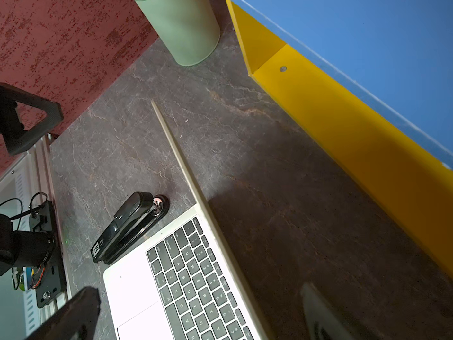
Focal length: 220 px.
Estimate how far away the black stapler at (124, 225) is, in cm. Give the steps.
Physical span ≈ 14.7 cm
Opposite edges: (92, 256), (159, 194)
Span in pixels = √((159 - 92)² + (256 - 194)²) = 91 px
Depth = focal length × physical span / span in pixels = 220 × 14.7 / 91 = 35.5 cm
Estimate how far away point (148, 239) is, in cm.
35.9
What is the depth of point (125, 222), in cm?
32.8
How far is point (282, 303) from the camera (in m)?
0.260
